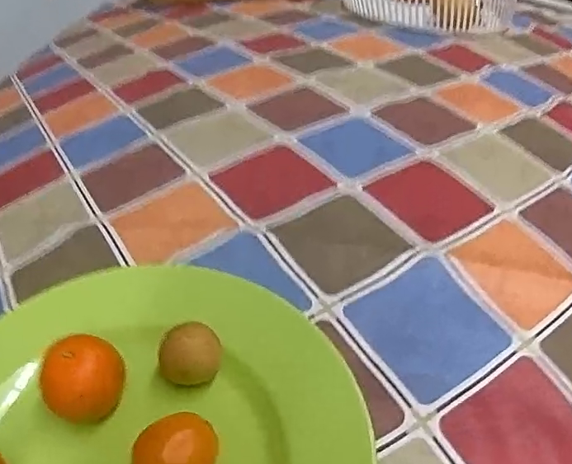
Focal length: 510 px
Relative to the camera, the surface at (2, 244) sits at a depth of 327 mm.
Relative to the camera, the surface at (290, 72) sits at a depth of 493 mm.
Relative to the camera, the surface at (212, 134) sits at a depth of 407 mm.
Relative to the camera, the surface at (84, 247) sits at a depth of 312 mm.
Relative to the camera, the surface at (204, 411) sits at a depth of 211 mm.
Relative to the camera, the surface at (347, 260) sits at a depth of 287 mm.
